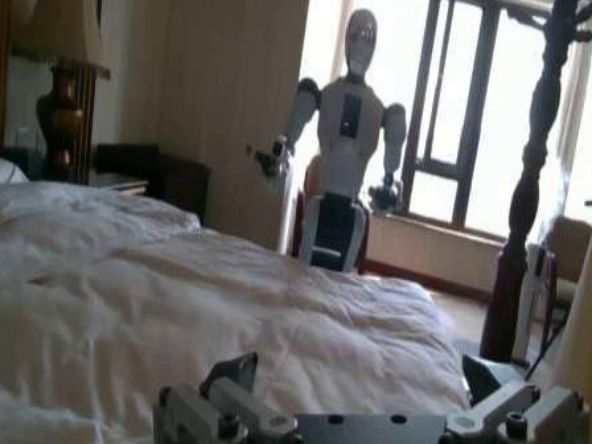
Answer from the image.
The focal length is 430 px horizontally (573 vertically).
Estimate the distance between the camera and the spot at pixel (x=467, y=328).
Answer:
It's roughly 3.53 metres from the lens.
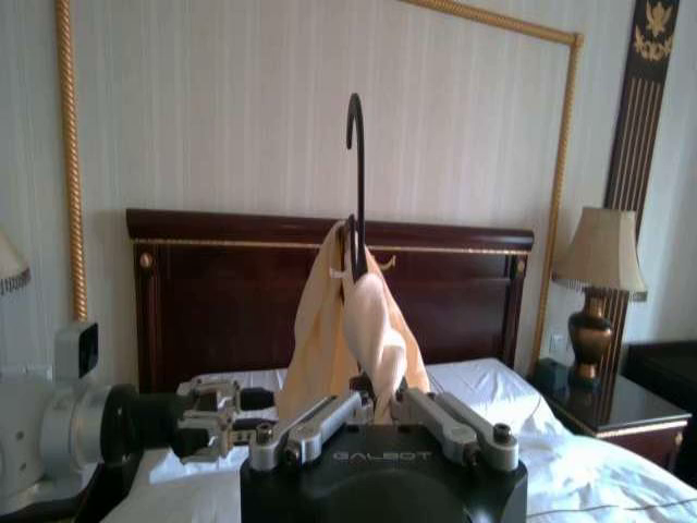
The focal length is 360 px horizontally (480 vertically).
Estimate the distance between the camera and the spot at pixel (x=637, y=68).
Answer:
It's roughly 2.03 metres from the lens.
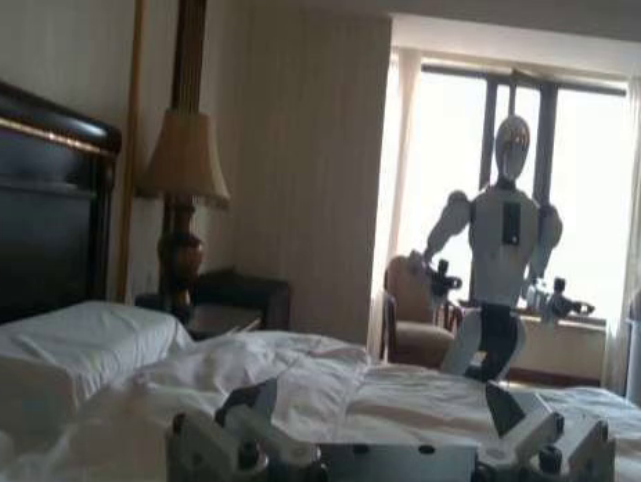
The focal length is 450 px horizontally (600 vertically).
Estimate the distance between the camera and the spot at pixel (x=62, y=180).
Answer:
It's roughly 1.68 metres from the lens.
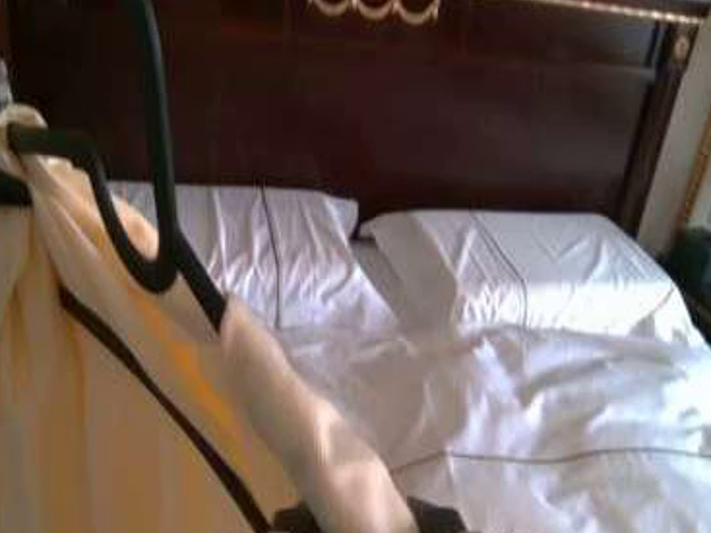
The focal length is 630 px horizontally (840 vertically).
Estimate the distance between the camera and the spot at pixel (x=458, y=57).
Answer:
It's roughly 1.74 metres from the lens.
